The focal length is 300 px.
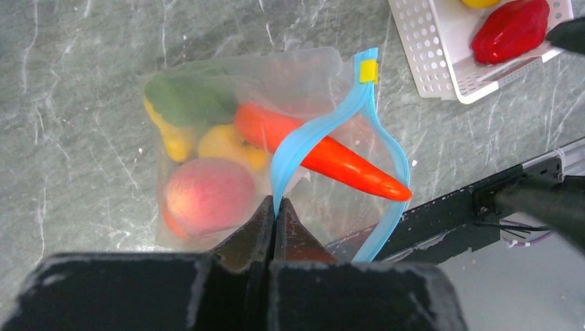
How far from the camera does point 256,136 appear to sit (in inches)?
11.46

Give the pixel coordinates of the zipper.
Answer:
(310,135)

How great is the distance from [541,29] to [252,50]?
398mm

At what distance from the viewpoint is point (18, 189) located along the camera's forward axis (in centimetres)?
32.9

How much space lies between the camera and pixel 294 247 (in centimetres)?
8.4

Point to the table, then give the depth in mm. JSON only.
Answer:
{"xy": [83, 83], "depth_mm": 329}

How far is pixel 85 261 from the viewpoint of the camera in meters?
0.034

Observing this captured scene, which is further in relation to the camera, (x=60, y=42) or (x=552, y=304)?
(x=552, y=304)

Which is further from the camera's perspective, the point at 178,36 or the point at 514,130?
the point at 514,130

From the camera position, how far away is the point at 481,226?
1.713 feet

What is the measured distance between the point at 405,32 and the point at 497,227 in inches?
15.14

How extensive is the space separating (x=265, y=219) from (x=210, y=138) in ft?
0.884

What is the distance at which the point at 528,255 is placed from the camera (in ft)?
1.878

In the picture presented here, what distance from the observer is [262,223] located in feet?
0.346

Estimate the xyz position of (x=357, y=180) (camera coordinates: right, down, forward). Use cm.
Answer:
(5.6, 1.1, 25.2)

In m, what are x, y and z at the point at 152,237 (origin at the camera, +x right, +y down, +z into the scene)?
(-0.177, 0.089, 0.377)

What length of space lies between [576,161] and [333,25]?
55.3 centimetres

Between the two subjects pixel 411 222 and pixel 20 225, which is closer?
pixel 20 225

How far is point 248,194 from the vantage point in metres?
0.261
